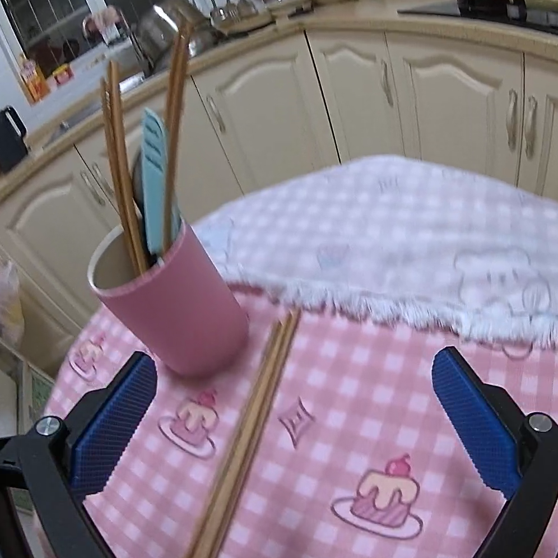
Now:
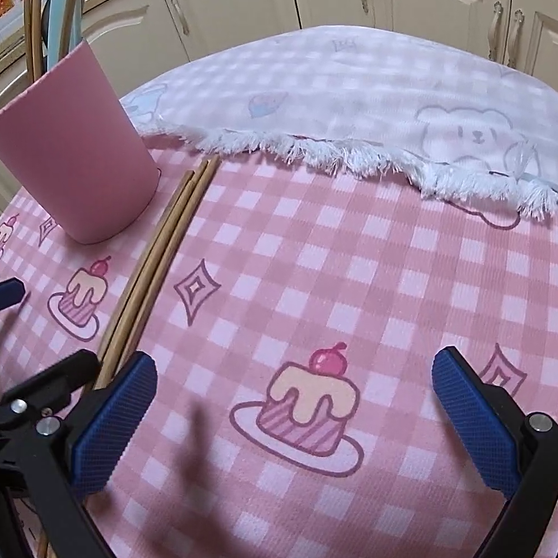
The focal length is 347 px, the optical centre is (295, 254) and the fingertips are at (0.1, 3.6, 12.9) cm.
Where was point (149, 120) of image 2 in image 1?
[225, 261]
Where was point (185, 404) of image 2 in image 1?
[296, 502]
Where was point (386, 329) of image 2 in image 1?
[437, 443]
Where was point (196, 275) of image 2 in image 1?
[295, 410]
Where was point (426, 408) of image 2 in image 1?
[463, 492]
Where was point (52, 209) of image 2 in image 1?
[161, 353]
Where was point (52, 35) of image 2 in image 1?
[150, 209]
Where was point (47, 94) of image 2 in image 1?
[166, 277]
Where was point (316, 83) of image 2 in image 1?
[370, 231]
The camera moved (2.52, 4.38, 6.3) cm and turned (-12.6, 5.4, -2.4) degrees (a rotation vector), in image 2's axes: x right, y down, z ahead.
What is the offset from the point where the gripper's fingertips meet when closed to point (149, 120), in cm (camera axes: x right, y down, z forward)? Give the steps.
Same point in image 1: (225, 261)
Lens distortion: too large to triangulate
Depth: about 26.1 cm
Right of the camera: about -12.5 cm
Down from the camera: about -11.4 cm
Offset = (right, down, depth) - fingertips = (-12.5, -11.4, 26.1) - (0.1, 3.6, 12.9) = (-12.6, -15.0, 13.2) cm
Between the fingers? no
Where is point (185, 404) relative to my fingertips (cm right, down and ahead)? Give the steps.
Same point in image 1: (296, 502)
Lens distortion: too large to triangulate
Depth: about 13.4 cm
Right of the camera: about -4.7 cm
Down from the camera: about 6.5 cm
Offset = (right, down, depth) - fingertips = (-4.7, 6.5, 13.4) - (0.1, 3.6, 12.9) = (-4.8, 2.9, 0.5) cm
Between the fingers? no
